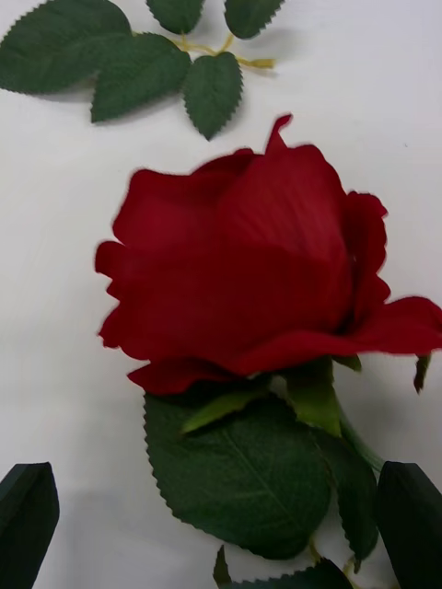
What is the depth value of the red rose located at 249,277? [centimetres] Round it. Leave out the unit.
8

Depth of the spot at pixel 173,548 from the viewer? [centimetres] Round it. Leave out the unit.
11

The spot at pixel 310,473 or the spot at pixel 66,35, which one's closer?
spot at pixel 310,473

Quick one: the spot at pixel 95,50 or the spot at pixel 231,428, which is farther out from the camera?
spot at pixel 95,50

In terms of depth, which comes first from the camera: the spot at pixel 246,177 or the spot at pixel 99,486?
spot at pixel 246,177

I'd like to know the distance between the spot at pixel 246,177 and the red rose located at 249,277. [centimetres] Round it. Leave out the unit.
2

